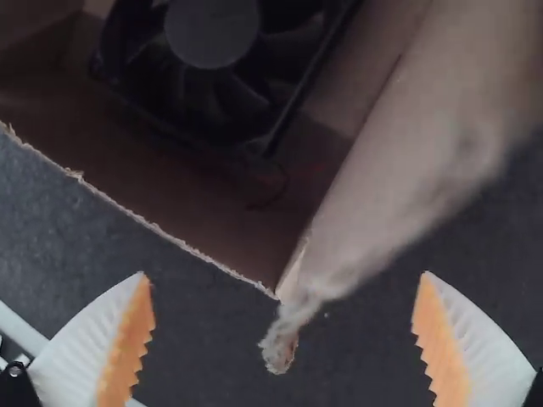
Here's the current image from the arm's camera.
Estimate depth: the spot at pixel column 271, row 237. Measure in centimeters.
17.5
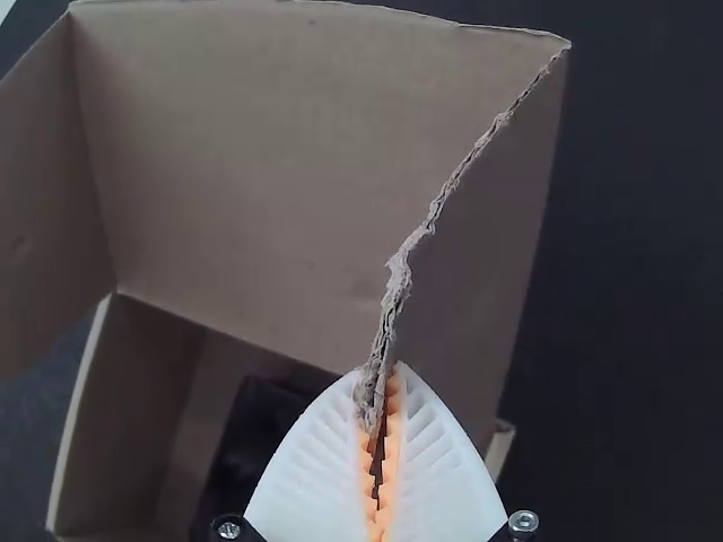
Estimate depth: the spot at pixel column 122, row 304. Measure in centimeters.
25.2
